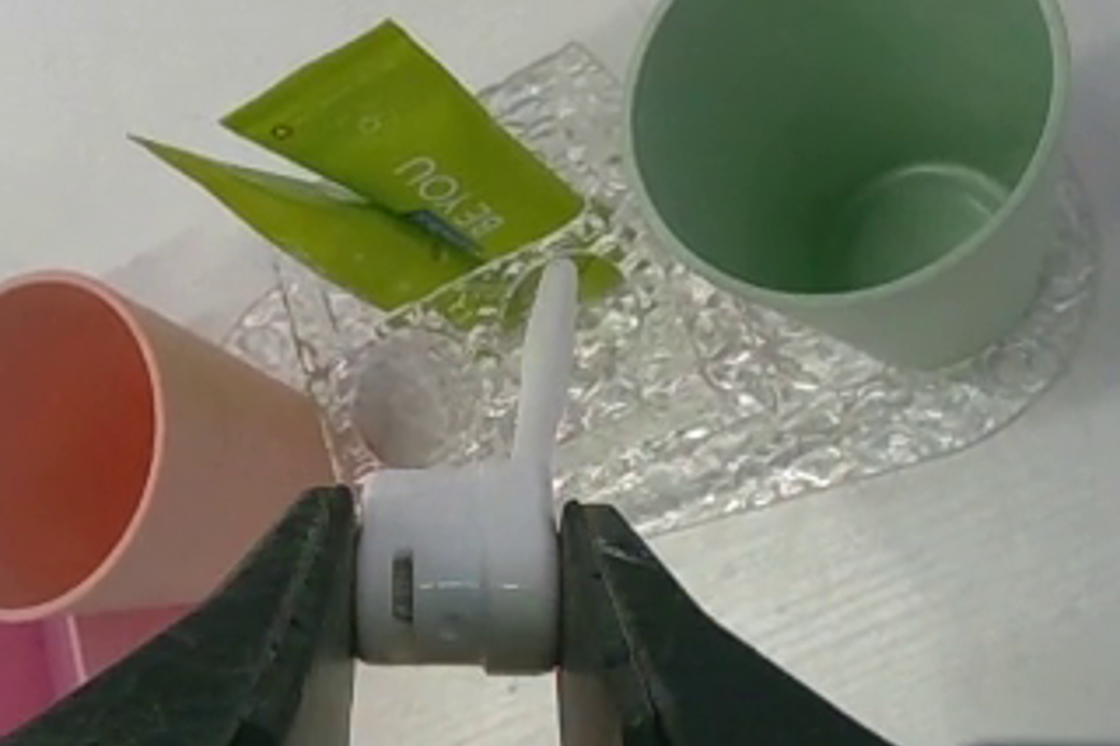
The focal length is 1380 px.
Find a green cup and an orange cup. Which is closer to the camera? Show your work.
Green cup: at (852, 68), depth ~ 33.5 cm
Orange cup: at (96, 460), depth ~ 41.0 cm
Compare the depths: 33.5 < 41.0
Answer: green cup
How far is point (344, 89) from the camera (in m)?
0.300
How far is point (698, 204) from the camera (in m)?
0.306
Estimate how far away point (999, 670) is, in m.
0.358
